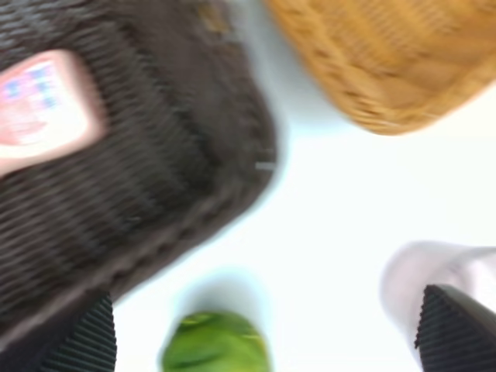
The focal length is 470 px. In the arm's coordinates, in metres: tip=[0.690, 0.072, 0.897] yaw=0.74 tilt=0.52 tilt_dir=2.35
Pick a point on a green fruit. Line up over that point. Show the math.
Green fruit: at (211, 341)
Going straight down, the gripper lands at: (263, 269)
Offset right in the picture ~ -0.026 m
Offset up in the picture ~ -0.032 m
Picture right, in the arm's axes = (cos(yaw), sin(yaw)) = (cos(0.74), sin(0.74)) = (0.738, 0.674)
Picture up, in the arm's axes = (-sin(yaw), cos(yaw)) = (-0.674, 0.738)
Move = offset right * picture right + offset up * picture up = -0.026 * (0.738, 0.674) + (-0.032) * (-0.674, 0.738) = (0.002, -0.041) m
New position = tip + move = (0.690, 0.072) + (0.002, -0.041) = (0.692, 0.031) m
Length of the move = sqrt(0.002**2 + (-0.041)**2) = 0.041 m
Lined up already (within 0.02 m)? 0.041 >= 0.02, so no
